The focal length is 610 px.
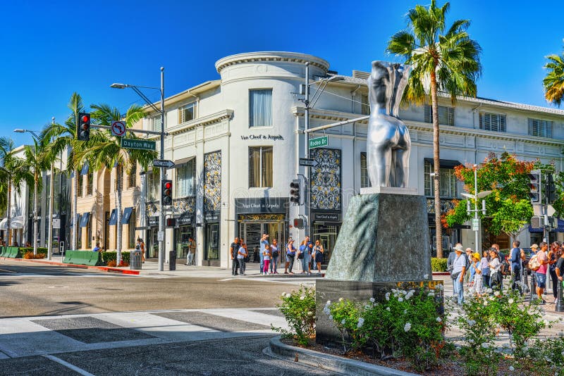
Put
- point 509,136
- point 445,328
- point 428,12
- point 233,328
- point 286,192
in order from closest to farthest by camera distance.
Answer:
point 445,328
point 233,328
point 428,12
point 286,192
point 509,136

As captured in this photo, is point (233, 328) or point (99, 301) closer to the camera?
point (233, 328)

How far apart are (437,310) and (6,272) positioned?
77.4ft

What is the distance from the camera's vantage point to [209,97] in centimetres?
3838

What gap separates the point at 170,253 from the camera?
3291 cm

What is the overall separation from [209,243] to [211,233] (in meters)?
0.61

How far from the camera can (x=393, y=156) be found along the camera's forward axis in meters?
9.30

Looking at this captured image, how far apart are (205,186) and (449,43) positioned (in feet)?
54.6

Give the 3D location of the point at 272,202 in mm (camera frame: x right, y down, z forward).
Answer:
(-539, 819, 34688)

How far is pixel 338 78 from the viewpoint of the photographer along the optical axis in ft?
117

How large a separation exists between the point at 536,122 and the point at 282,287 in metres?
32.1

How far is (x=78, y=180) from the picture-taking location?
178 feet

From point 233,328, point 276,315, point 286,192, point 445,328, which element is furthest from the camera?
point 286,192

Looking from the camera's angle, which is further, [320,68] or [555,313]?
[320,68]

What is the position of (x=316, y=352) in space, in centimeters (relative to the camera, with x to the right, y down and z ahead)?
(46, 217, 805)

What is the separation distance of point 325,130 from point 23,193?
45940 millimetres

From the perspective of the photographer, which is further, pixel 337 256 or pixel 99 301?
pixel 99 301

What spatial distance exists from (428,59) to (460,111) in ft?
45.4

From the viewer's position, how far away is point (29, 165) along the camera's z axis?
5184 centimetres

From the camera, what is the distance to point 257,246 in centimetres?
3538

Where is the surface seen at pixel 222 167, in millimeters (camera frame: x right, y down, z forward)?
(-3513, -1227, 36094)

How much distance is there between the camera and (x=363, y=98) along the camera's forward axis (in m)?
38.0

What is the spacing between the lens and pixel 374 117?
927 cm
